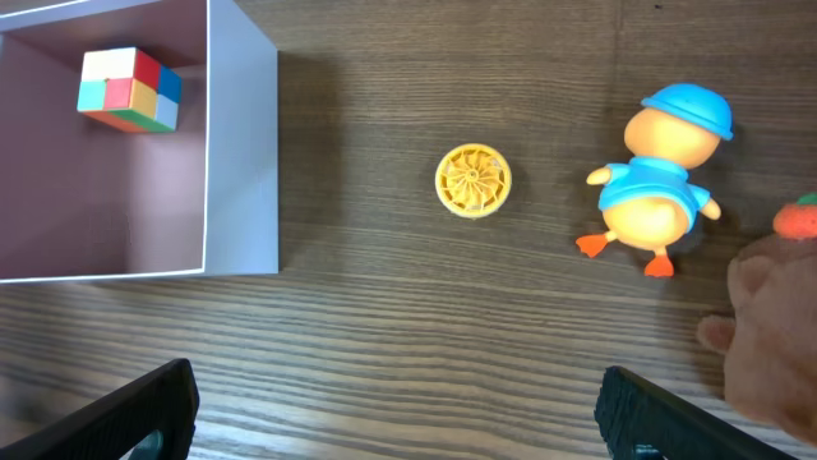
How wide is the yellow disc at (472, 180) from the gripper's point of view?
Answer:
5.1 cm.
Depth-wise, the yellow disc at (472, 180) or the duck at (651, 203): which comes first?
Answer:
The duck.
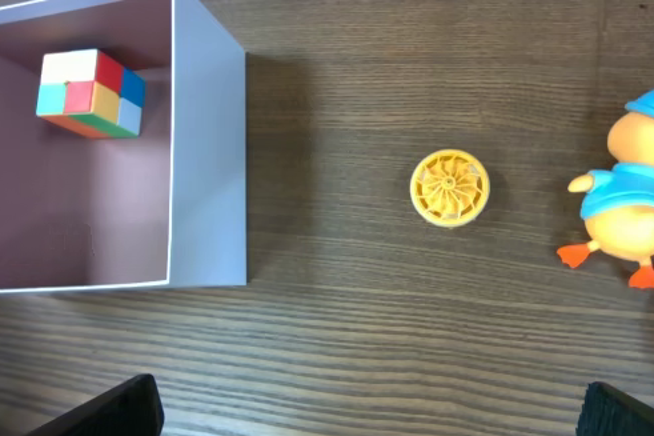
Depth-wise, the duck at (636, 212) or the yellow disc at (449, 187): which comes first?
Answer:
The duck.
